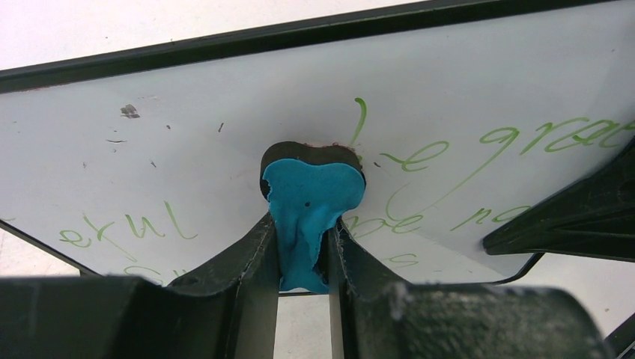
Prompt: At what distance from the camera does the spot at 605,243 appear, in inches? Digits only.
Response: 5.9

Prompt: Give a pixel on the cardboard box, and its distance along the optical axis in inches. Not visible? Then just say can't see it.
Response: can't see it

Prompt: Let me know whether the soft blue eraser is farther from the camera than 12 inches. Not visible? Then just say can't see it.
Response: No.

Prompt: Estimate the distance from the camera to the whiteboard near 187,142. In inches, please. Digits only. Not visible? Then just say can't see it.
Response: 5.0

